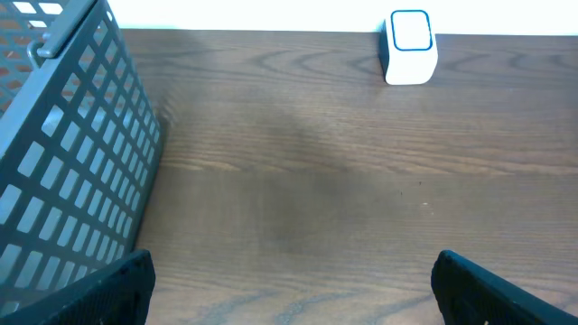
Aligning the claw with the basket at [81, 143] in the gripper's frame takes 0.20 metres left and 0.03 metres down.
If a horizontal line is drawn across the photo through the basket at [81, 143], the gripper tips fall below it.
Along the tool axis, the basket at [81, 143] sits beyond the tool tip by 0.18 metres.
